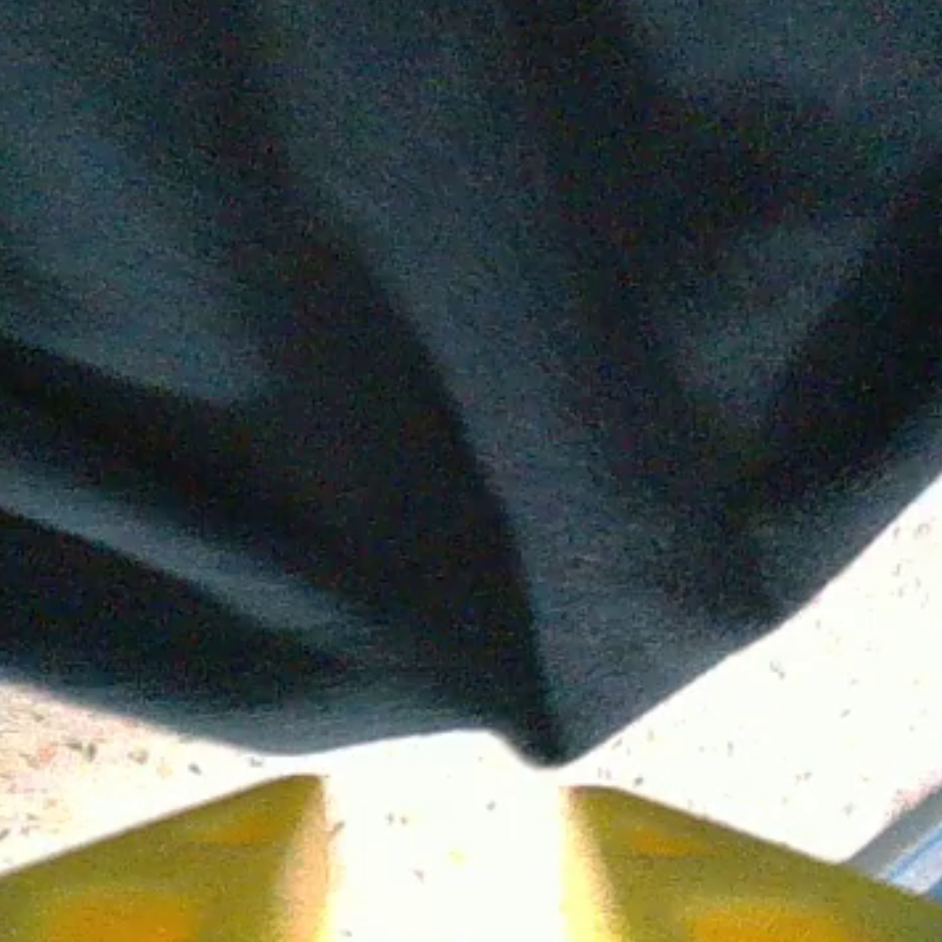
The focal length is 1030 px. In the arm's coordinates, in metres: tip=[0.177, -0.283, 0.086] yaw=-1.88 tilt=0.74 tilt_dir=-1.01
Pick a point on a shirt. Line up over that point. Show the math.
Shirt: at (379, 223)
Where the gripper would land: (208, 713)
Gap right in the picture ≈ 0.026 m
Gap up in the picture ≈ 0.077 m
Picture right, in the arm's axes = (cos(yaw), sin(yaw)) = (cos(-1.88), sin(-1.88)) = (-0.304, -0.953)
Picture up, in the arm's axes = (-sin(yaw), cos(yaw)) = (0.953, -0.304)
Move = gap right × picture right + gap up × picture up = 0.026 × (-0.304, -0.953) + 0.077 × (0.953, -0.304) = (0.065, -0.048) m
New position = tip + move = (0.177, -0.283) + (0.065, -0.048) = (0.242, -0.331) m
Length of the move = √(0.065² + (-0.048)²) = 0.081 m
Already lined up (within 0.02 m)? 0.081 ≥ 0.02, so no
